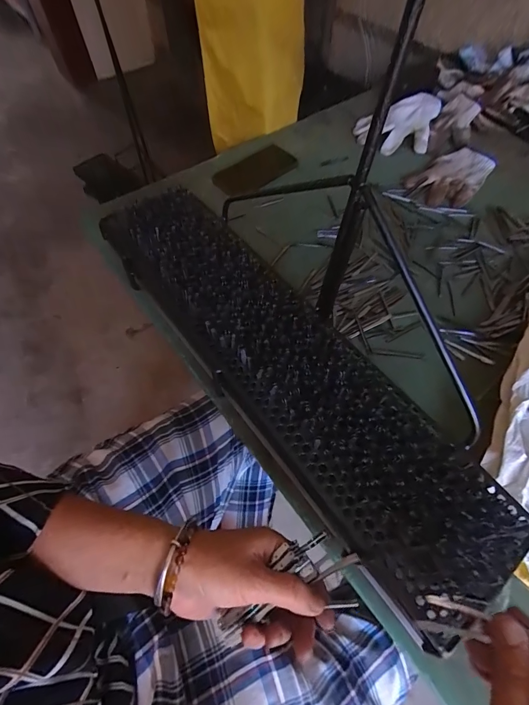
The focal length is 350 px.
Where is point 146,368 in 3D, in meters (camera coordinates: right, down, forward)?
(-0.385, 0.051, 1.134)

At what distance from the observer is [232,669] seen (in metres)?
0.335

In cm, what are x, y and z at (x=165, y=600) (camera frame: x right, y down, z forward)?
(-6.8, 17.1, 23.9)

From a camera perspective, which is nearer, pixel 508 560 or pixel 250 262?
pixel 508 560

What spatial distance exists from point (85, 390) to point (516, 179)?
4.180 ft

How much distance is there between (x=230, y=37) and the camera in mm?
541

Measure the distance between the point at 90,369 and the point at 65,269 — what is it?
22.27 inches

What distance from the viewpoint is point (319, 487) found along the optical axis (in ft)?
1.036

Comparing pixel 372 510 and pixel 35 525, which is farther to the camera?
pixel 372 510

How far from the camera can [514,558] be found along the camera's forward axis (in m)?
0.291

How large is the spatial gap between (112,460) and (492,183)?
34.20 inches

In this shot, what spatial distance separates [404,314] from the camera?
502 millimetres

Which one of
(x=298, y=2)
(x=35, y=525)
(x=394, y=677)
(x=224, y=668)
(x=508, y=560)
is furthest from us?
(x=298, y=2)

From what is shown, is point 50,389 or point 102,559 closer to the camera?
point 102,559

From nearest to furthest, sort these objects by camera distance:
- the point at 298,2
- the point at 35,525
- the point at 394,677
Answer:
the point at 35,525 < the point at 394,677 < the point at 298,2

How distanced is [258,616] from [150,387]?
0.913 meters

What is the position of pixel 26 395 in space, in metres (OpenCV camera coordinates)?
(-0.792, 0.143, 1.154)

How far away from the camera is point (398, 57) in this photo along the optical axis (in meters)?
0.218

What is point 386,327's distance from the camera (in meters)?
0.490

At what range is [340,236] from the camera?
33.7 centimetres

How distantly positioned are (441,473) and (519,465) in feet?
0.380

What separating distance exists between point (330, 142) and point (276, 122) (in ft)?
0.520

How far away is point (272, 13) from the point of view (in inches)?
21.82
